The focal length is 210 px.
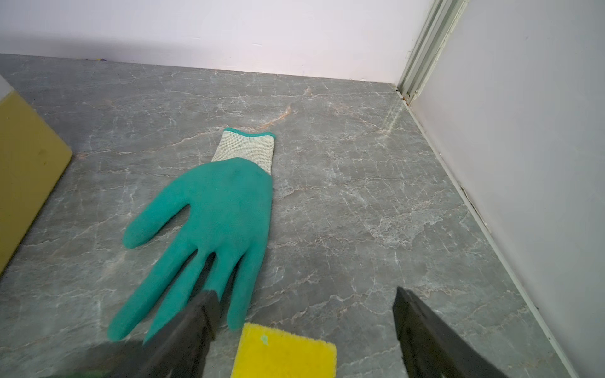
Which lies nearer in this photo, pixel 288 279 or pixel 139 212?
pixel 288 279

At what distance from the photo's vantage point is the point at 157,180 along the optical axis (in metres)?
0.235

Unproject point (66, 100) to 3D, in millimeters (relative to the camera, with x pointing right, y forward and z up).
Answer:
(-332, 296, 110)

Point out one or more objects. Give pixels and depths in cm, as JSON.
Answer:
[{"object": "yellow sponge", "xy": [284, 351], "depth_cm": 14.6}, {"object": "green glove", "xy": [222, 222], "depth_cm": 19.0}]

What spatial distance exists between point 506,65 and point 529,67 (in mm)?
30

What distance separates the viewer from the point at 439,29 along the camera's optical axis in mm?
386

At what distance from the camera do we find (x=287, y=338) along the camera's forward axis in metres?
0.150

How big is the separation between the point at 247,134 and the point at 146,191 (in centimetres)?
13.5

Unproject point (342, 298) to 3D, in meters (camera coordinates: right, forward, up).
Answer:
(0.034, 0.187, -0.093)

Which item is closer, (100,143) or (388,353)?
(388,353)

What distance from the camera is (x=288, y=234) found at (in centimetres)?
21.5

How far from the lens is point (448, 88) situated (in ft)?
1.271

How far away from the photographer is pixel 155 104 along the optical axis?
0.312 meters

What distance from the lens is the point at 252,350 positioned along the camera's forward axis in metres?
0.145

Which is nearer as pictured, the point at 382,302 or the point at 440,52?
the point at 382,302

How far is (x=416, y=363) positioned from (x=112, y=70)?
1.680ft

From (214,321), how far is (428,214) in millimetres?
242

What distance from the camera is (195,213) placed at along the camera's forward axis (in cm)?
19.5
